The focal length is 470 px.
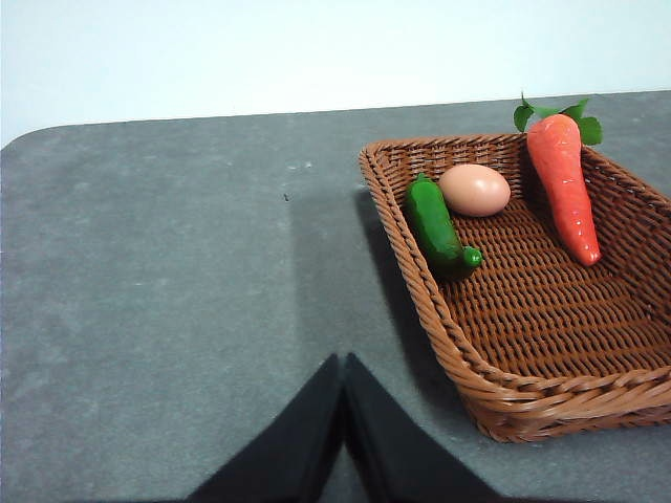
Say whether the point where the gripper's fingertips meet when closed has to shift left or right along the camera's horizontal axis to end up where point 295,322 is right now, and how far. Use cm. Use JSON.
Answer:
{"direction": "left", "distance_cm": 3.4}

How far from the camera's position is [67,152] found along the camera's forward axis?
23.83 inches

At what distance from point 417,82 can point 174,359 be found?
0.59 metres

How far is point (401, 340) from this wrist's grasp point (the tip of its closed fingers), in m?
0.19

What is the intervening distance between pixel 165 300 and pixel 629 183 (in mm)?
349

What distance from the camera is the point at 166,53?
66.2 centimetres

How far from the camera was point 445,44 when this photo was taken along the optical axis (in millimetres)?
710

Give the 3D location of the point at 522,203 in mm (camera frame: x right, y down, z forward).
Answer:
(162, -44, 433)

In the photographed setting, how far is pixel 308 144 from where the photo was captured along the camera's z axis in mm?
614

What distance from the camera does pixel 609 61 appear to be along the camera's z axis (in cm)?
76.1

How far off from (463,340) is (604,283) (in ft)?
0.58

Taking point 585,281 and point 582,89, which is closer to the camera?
point 585,281

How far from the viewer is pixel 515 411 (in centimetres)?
18.5

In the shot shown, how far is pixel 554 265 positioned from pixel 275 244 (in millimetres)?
222

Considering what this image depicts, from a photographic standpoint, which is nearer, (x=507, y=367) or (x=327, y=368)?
(x=327, y=368)

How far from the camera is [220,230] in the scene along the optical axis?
1.416 feet

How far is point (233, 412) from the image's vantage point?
26.3cm

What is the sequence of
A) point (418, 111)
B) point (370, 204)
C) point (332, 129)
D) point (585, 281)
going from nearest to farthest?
point (585, 281) → point (370, 204) → point (332, 129) → point (418, 111)

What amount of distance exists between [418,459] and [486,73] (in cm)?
76.6

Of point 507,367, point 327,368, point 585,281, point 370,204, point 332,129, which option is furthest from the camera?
point 332,129

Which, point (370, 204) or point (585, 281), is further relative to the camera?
point (370, 204)

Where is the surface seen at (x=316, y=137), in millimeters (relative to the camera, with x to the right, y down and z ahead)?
(-36, -152, 633)

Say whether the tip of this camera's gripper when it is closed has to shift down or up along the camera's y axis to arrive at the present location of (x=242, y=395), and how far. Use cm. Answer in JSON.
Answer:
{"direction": "down", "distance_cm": 5.2}

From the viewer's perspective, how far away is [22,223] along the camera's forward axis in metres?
0.45

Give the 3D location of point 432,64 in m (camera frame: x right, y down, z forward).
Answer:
(0.135, -0.284, 0.723)

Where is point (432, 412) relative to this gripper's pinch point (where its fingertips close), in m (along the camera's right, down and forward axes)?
(0.047, 0.057, 0.136)

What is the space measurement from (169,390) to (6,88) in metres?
0.60
